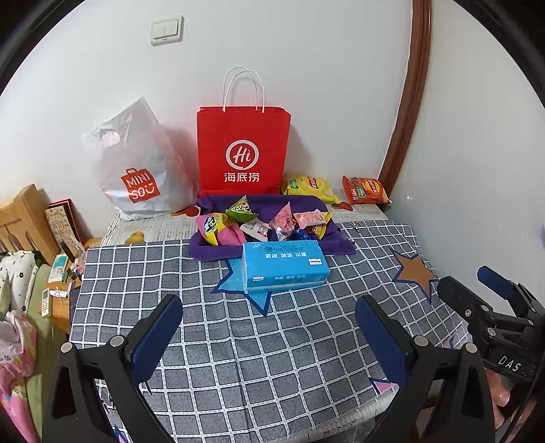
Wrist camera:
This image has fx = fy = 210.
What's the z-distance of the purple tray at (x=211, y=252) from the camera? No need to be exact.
42 cm.

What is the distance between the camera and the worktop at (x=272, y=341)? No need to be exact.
32 cm.

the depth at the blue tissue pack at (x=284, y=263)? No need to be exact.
38 cm.

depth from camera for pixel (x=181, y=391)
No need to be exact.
23 cm.

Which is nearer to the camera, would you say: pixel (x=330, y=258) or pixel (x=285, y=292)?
Pixel (x=285, y=292).

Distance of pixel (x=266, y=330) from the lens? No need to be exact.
33 cm.

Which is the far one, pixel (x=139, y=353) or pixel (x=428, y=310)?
Pixel (x=428, y=310).

